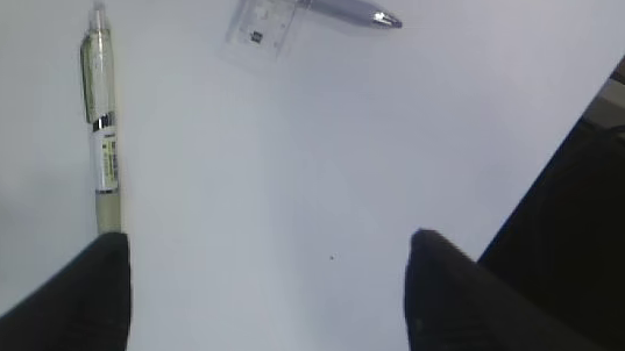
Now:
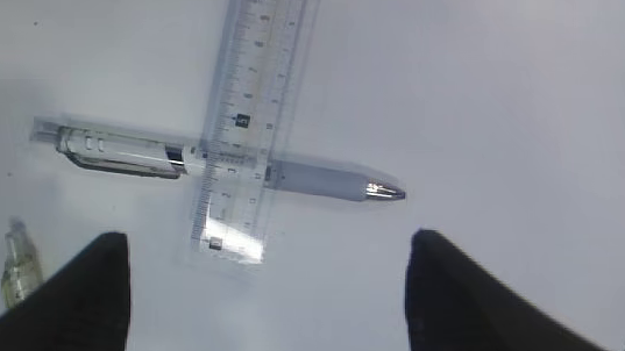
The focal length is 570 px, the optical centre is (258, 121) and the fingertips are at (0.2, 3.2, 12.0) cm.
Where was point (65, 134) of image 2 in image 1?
out of view
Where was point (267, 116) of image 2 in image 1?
out of view
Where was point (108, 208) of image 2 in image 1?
[173, 2]
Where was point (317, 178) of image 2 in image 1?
out of view
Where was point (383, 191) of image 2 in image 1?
[386, 18]
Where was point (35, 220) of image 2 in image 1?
[115, 2]
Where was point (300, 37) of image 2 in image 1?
out of view
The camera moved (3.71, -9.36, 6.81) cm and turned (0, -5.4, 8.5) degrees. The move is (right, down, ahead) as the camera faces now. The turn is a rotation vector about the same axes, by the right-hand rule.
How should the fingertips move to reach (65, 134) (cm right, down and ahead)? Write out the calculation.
In image 1: out of view, so can't triangulate
Estimated depth ≈ 22.5 cm
Right of the camera = (x − centre x) × depth ÷ focal length = (65 − 258) × 22.5 ÷ 570 = -7.6 cm
Down from the camera = (y − centre y) × depth ÷ focal length = (134 − 121) × 22.5 ÷ 570 = 0.5 cm
From the fingertips = (right, down, depth) − fingertips = (-7.6, 0.5, 22.5) − (0.2, 3.2, 12.0) = (-7.8, -2.7, 10.5) cm
Would closing now pinch that exact spot? no
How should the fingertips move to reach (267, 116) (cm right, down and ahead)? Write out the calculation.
In image 1: out of view, so can't triangulate
Estimated depth ≈ 21.9 cm
Right of the camera = (x − centre x) × depth ÷ focal length = (267 − 258) × 21.9 ÷ 570 = 0.3 cm
Down from the camera = (y − centre y) × depth ÷ focal length = (116 − 121) × 21.9 ÷ 570 = -0.2 cm
From the fingertips = (right, down, depth) − fingertips = (0.3, -0.2, 21.9) − (0.2, 3.2, 12.0) = (0.1, -3.4, 9.9) cm
Would closing now pinch that exact spot? no
